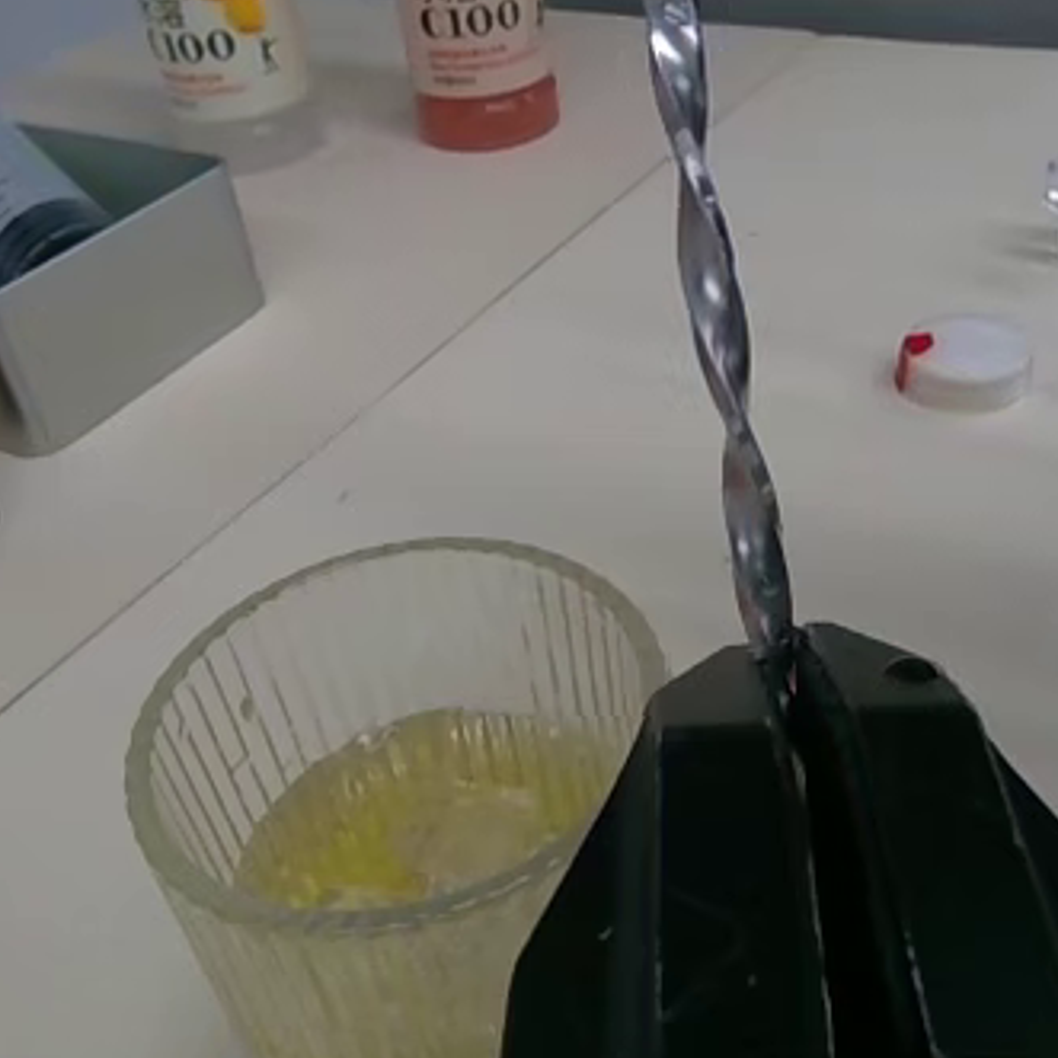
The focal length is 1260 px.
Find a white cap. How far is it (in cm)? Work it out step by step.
Pixel: (957, 362)
Edges: (896, 364), (1030, 364)
Apparent span = 1030 - 896 = 134 px
Actual span ≈ 3.9 cm
Depth = focal length · actual span / apparent span = 1260 · 3.9 / 134 = 36.7 cm
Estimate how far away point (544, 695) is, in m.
0.189
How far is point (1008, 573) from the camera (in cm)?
31.1
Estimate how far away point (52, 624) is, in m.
0.327
